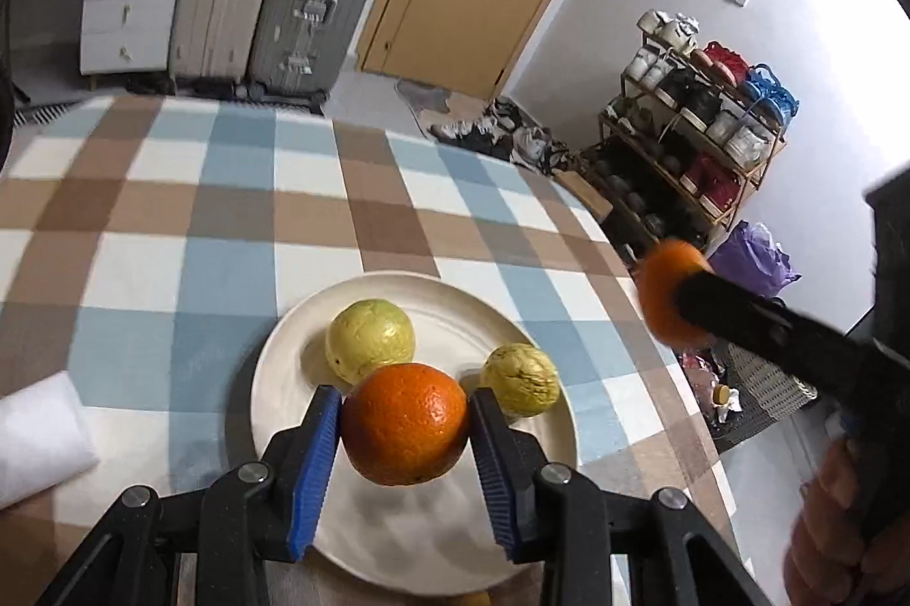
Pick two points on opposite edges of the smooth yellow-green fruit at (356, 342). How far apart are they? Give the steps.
Actual size ≈ 4.9 cm
Edge pixels: (326, 355), (410, 321)
Apparent size = sqrt((410 - 326)^2 + (355 - 321)^2) = 91 px
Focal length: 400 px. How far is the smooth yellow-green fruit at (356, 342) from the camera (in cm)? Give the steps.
Distance = focal length * actual size / apparent size = 400 * 4.9 / 91 = 21.5 cm
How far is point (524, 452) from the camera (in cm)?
8.9
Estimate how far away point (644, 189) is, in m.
1.361
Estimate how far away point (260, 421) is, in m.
0.173
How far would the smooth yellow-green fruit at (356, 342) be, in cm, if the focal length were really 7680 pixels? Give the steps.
Distance = focal length * actual size / apparent size = 7680 * 4.9 / 91 = 413.5 cm
